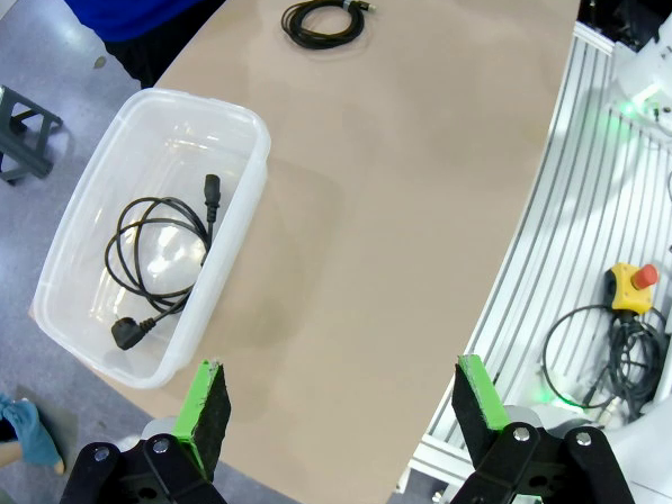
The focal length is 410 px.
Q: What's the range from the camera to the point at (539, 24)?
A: 604mm
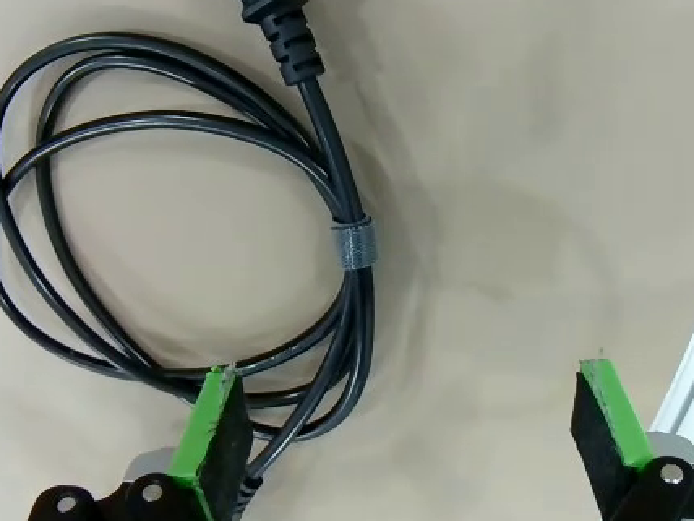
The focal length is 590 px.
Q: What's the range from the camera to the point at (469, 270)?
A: 193mm
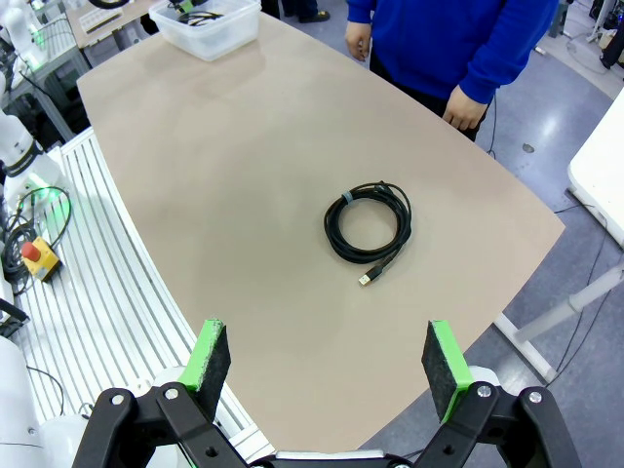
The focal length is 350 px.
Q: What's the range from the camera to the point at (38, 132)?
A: 1871mm
